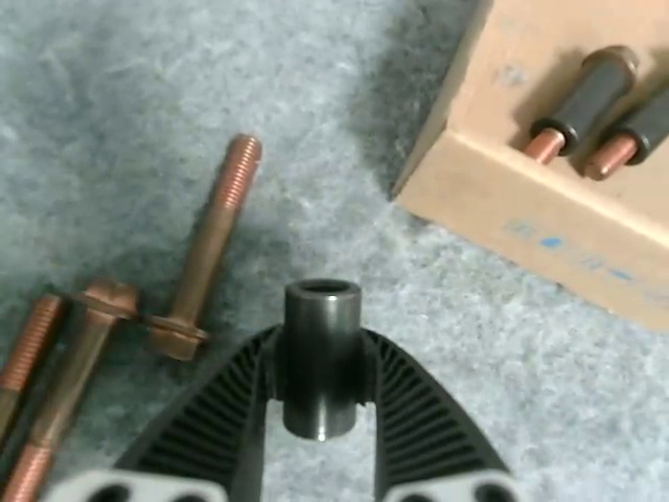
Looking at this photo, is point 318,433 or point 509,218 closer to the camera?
point 318,433

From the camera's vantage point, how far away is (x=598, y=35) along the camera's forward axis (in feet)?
0.627

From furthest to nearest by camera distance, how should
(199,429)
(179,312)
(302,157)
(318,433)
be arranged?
(302,157), (179,312), (318,433), (199,429)

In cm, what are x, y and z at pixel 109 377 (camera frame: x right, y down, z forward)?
(-6.8, 3.6, 13.5)

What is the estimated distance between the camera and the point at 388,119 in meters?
0.169

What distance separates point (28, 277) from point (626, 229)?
165 mm

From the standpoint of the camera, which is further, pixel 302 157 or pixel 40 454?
pixel 302 157

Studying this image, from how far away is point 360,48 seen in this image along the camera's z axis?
0.174 meters

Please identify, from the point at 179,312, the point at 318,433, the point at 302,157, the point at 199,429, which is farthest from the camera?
the point at 302,157

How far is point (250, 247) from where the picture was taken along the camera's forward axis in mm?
150

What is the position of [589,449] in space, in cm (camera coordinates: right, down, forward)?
(7.7, 6.3, 15.1)

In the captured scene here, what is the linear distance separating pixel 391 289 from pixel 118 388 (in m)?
0.086

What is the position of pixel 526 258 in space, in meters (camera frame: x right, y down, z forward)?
(0.059, 0.002, 0.155)

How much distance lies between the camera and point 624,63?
168mm

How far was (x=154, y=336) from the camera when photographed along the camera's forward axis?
131mm

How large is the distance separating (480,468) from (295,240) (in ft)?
0.304

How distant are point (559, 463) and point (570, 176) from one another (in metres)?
0.098

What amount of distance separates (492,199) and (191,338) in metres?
0.092

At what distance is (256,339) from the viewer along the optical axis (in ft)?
0.375

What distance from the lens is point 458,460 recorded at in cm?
8.1

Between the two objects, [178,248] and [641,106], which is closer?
[178,248]

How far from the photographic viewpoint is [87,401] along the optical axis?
13.3 cm

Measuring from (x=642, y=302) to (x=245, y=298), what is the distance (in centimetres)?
12.4
